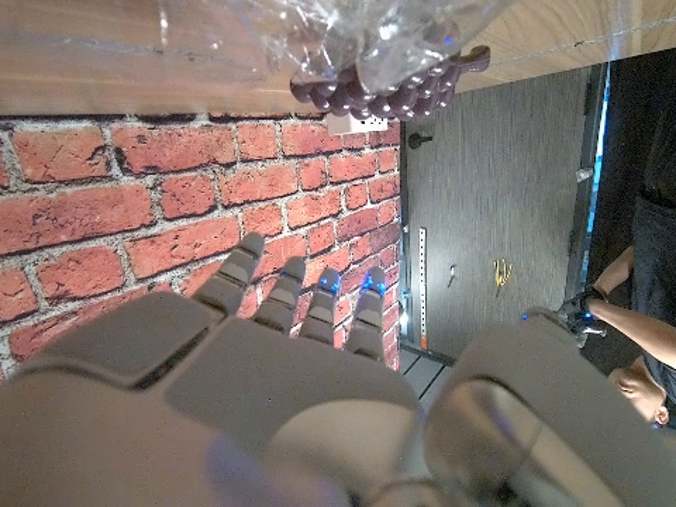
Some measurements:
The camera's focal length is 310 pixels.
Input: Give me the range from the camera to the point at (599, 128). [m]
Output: 1.327
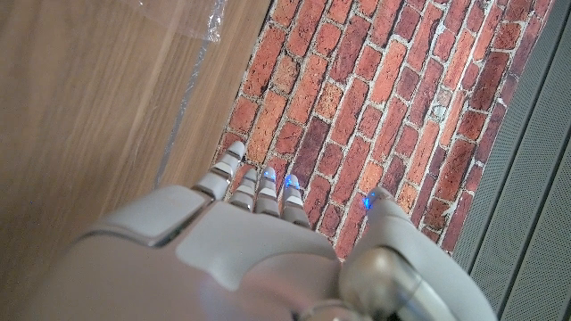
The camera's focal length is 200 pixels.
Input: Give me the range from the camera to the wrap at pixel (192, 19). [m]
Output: 0.232
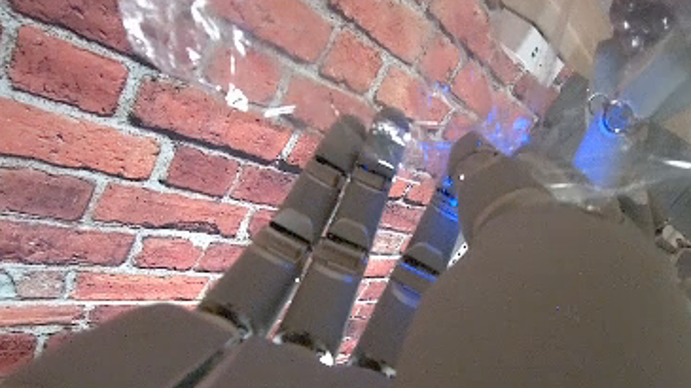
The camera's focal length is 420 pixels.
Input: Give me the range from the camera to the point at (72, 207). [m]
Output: 0.542
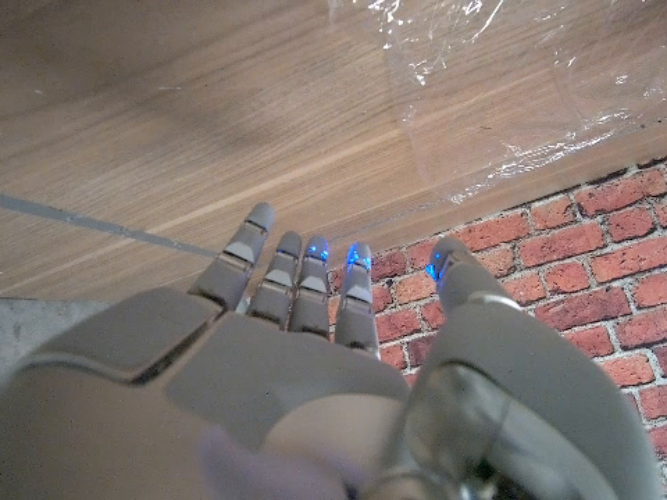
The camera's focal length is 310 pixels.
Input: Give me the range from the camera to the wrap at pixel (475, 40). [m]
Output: 0.207
